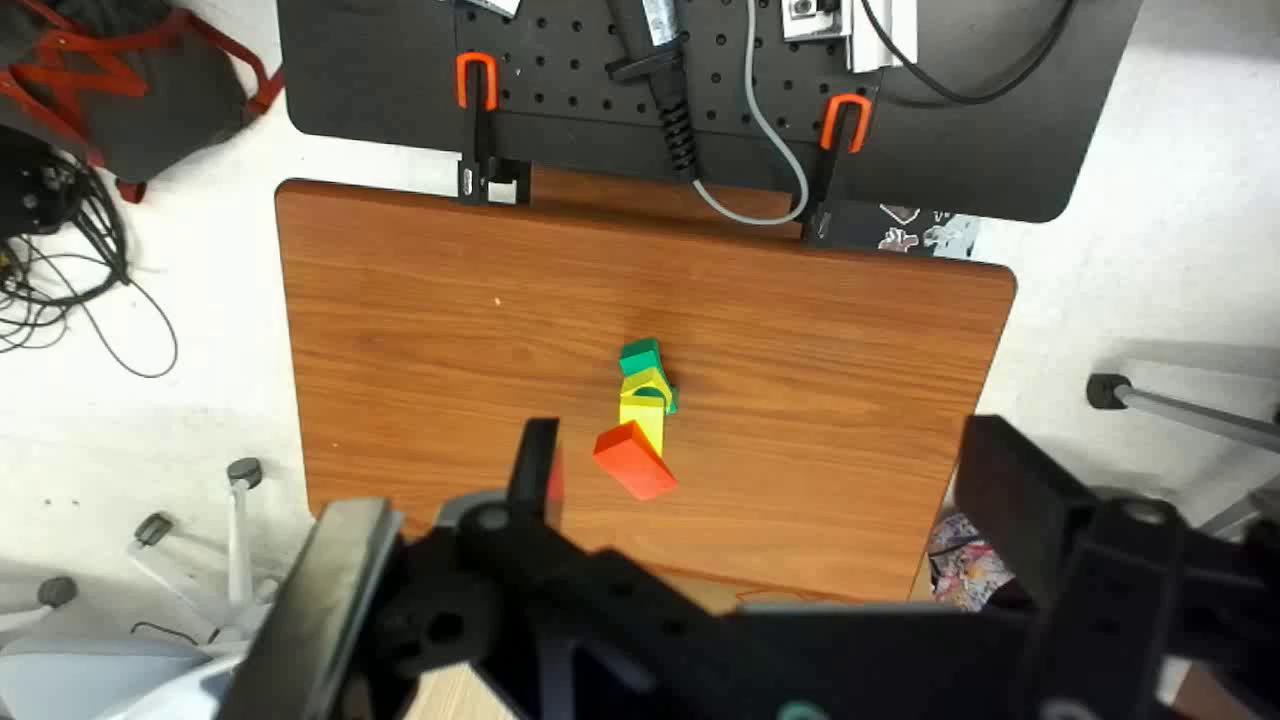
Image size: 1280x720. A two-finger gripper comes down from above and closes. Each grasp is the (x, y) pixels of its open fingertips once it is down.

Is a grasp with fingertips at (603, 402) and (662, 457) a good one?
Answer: No

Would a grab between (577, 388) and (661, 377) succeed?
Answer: No

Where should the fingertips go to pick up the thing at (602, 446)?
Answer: [[587, 438], [691, 454]]

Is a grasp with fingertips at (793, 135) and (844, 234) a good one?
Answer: No

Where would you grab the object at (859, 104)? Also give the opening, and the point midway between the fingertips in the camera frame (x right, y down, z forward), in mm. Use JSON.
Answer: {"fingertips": [[775, 175], [856, 183]], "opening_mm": 57, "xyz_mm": [124, -132, 527]}

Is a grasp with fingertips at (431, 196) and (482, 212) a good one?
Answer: No

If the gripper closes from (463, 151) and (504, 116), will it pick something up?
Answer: No

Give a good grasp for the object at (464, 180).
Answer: [[456, 130], [511, 138]]

